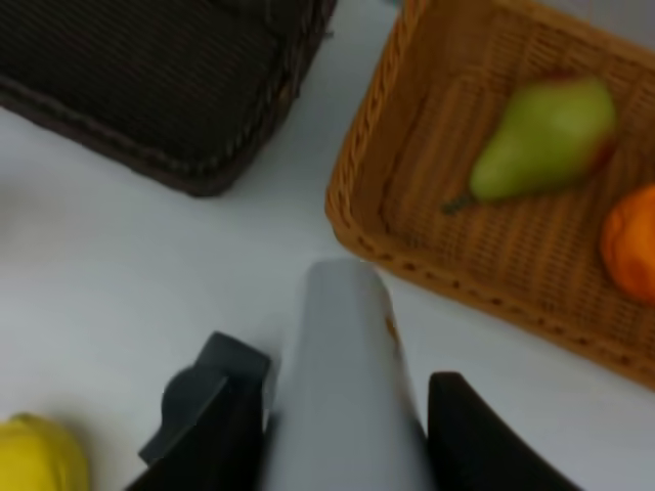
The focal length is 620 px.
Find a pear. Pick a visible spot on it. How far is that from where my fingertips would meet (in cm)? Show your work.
Where the fingertips would meet: pixel (351, 406), depth ≈ 12.0 cm
Pear: pixel (556, 133), depth ≈ 36.4 cm
Ahead = object depth - fingertip depth = 36.4 - 12.0 = 24.4 cm
Right of the fingertips ≈ 12.9 cm
Down from the fingertips ≈ -9.8 cm
Distance = sqrt(ahead^2 + right^2 + down^2) = sqrt(24.4^2 + 12.9^2 + (-9.8)^2) = 29.3 cm
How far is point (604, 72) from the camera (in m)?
0.40
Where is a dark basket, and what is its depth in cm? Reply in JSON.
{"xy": [176, 87], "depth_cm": 43.3}
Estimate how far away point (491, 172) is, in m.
0.39
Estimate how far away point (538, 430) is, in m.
0.40
